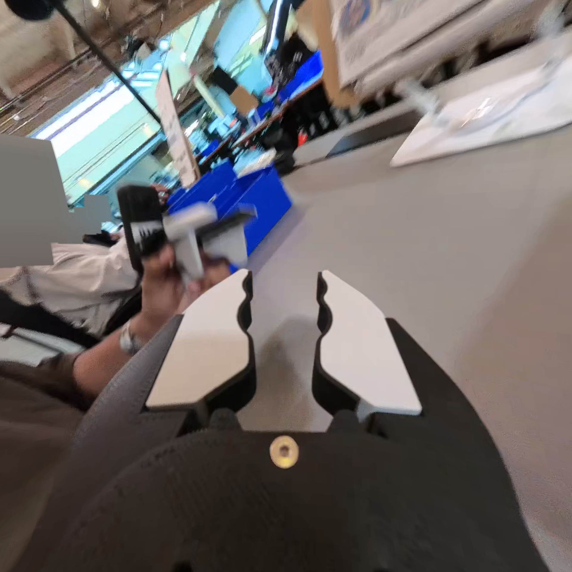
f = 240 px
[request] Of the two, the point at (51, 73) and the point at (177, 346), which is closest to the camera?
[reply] That's the point at (177, 346).
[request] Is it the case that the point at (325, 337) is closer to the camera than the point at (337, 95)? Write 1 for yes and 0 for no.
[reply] 1
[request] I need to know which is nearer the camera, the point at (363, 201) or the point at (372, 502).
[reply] The point at (372, 502), I think.
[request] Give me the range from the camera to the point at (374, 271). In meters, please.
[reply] The depth is 0.291 m.
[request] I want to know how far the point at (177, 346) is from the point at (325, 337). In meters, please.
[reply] About 0.050 m, straight-line.
